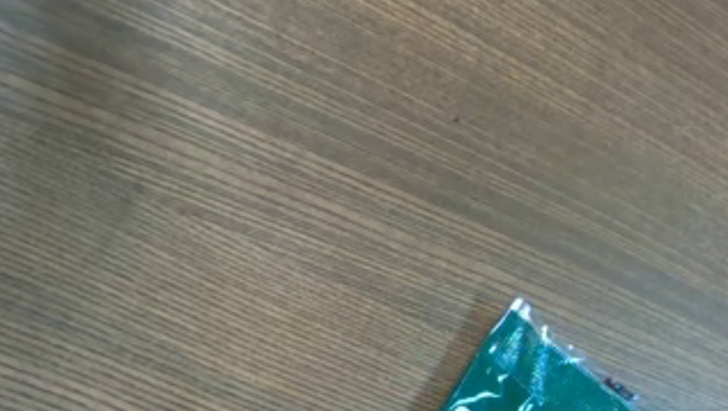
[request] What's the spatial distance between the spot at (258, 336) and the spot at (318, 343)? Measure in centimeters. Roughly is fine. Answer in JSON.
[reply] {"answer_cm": 2}
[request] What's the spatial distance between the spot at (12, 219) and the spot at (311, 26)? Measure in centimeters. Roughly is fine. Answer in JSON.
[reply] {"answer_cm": 12}
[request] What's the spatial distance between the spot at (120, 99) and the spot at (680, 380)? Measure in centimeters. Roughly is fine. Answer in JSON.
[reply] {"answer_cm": 25}
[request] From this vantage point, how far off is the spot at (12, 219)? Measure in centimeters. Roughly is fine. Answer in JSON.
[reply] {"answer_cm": 23}
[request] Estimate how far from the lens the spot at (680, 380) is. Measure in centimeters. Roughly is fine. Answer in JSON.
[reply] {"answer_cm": 31}
